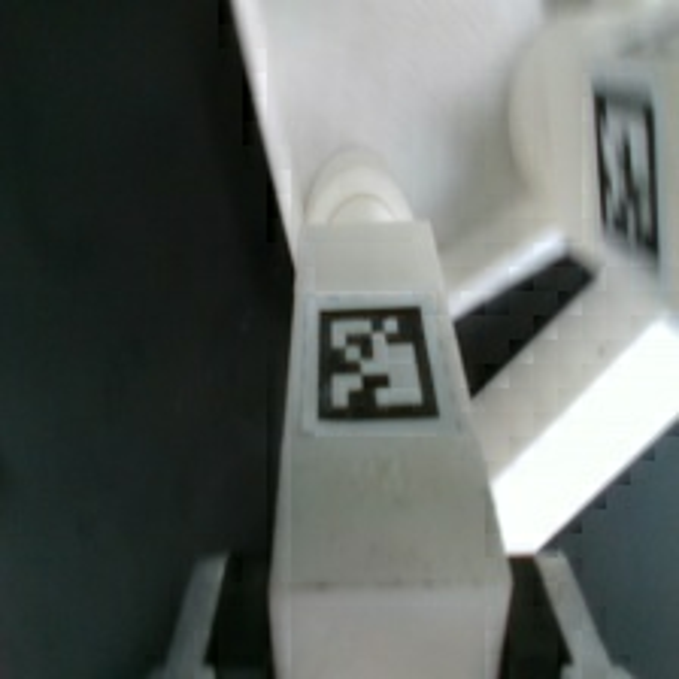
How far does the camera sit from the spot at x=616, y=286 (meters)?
0.148 meters
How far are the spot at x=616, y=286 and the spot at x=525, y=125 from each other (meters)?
0.039 meters
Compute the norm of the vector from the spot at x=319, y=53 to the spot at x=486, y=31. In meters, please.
0.051 meters
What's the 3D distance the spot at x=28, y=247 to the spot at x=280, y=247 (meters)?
0.078 meters
